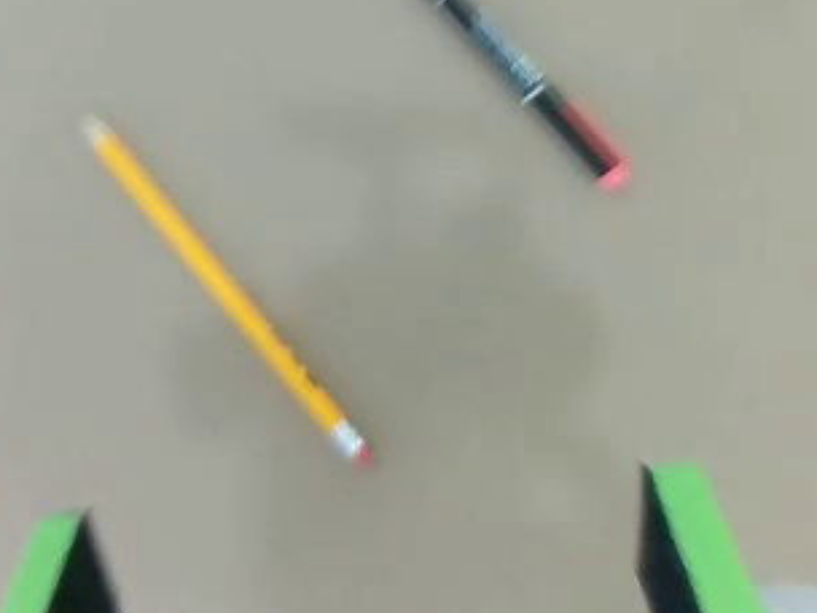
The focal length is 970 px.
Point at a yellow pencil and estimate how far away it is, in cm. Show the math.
Position in the image: (103, 141)
Edge pixels: (86, 120), (367, 463)
Size in the image = √((367 - 86)² + (463 - 120)²) = 443 px
Actual size ≈ 18.5 cm
Depth = focal length · actual size / size in the image = 970 · 18.5 / 443 = 40.5 cm
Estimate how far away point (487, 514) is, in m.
0.392
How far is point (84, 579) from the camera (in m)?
0.132
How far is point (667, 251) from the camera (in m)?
0.381
